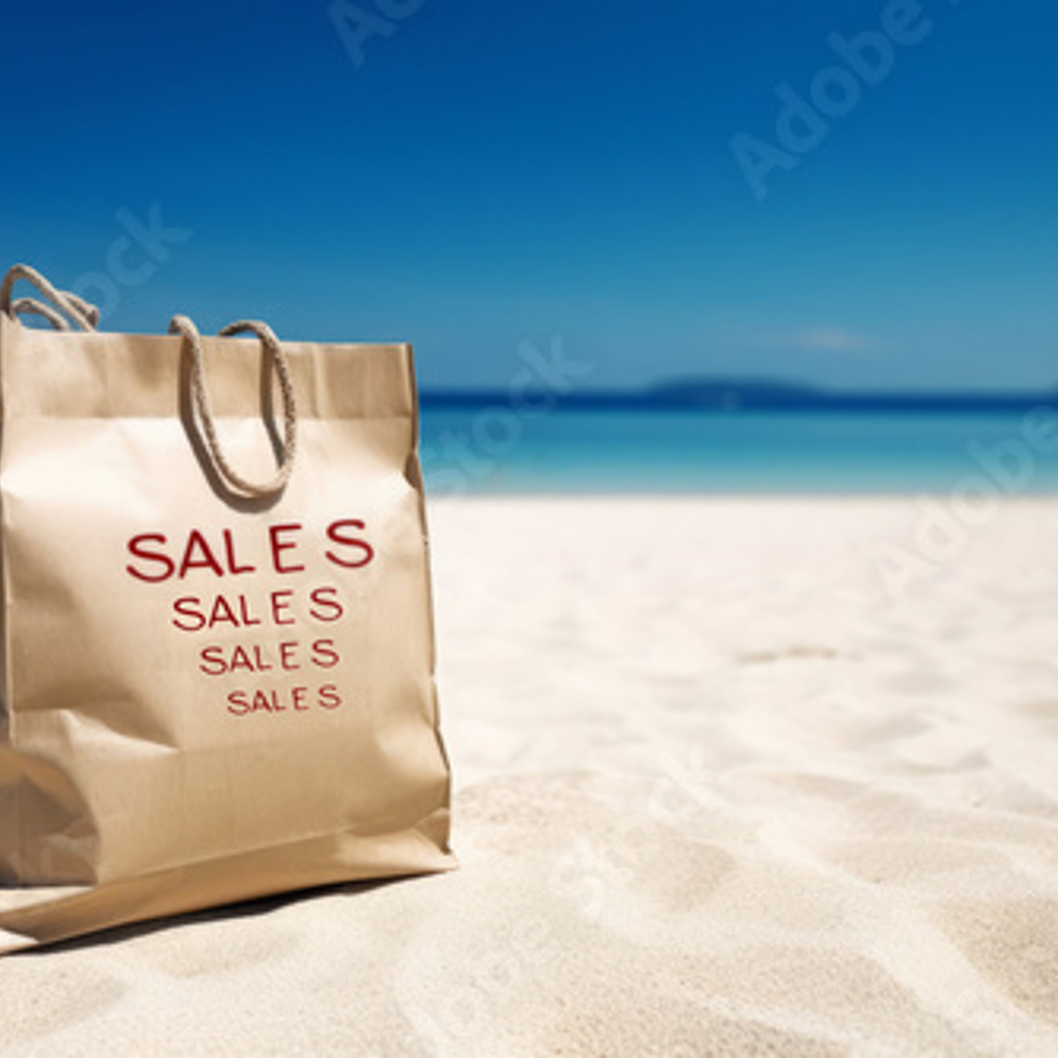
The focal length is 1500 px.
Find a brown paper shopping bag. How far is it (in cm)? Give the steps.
Location: (147, 628)
Endpoints: (83, 932), (235, 324)
Apparent span = √((235 − 83)² + (932 − 324)²) = 627 px
True span ≈ 37.0 cm
Depth = focal length × true span / apparent span = 1500 × 37.0 / 627 = 88.5 cm
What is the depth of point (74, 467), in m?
0.860
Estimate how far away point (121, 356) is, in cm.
87.6
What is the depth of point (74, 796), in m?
0.848
